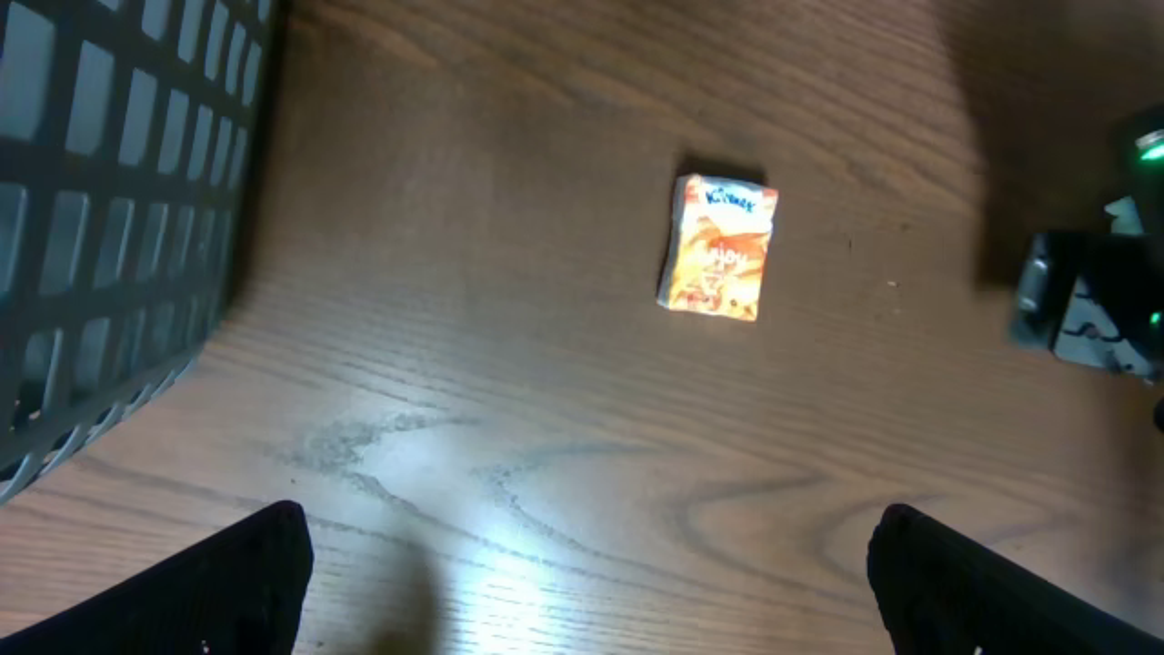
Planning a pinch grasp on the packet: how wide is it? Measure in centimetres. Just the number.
5.2
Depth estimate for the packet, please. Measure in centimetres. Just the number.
30.9
